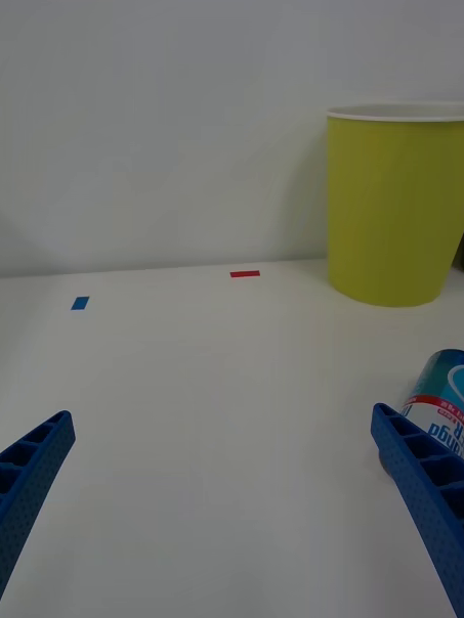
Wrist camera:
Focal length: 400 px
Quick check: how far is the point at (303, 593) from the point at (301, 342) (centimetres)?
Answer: ~26.6 centimetres
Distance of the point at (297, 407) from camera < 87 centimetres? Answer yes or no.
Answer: Yes
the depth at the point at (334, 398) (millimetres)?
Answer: ~386 millimetres
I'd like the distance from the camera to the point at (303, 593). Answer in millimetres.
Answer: ~241 millimetres
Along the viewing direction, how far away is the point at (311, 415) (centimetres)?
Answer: ~36.6 centimetres
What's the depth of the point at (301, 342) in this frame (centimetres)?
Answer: ~46.8 centimetres
